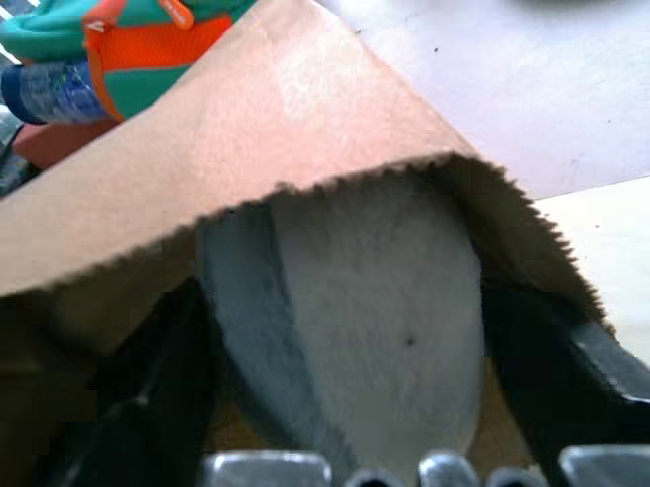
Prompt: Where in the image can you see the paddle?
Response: I don't see any paddle in this image.

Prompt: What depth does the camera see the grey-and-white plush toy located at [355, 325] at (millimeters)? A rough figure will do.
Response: Around 68 millimeters.

